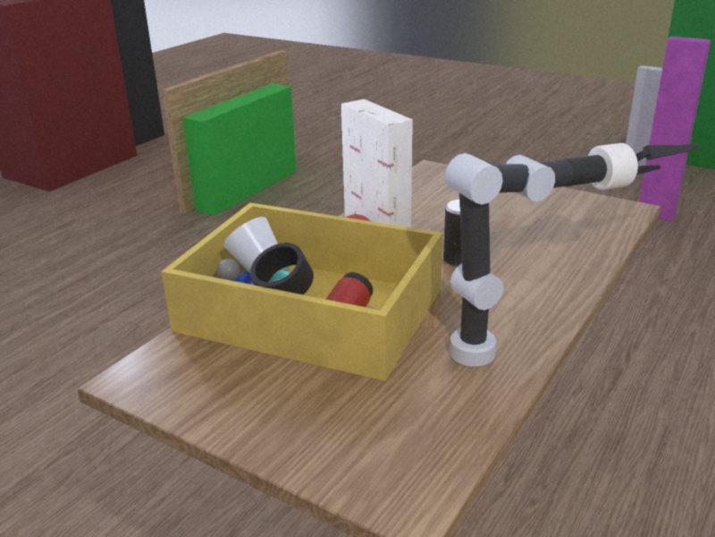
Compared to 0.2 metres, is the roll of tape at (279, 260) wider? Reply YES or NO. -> NO
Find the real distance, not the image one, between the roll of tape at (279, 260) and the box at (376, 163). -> 0.35 metres
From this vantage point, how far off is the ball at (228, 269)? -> 1.30 metres
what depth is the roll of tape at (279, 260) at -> 1.26 metres
